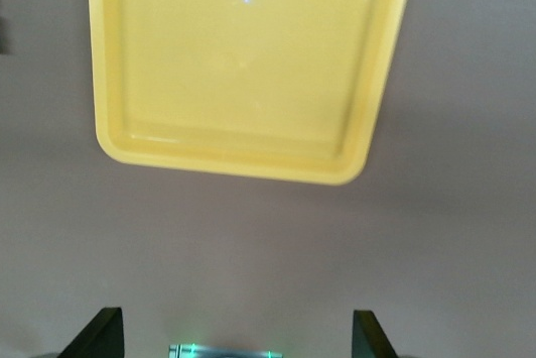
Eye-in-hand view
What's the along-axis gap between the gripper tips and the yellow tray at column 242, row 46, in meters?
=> Around 0.313 m to go.
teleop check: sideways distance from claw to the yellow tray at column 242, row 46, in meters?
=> 0.017 m to the left.
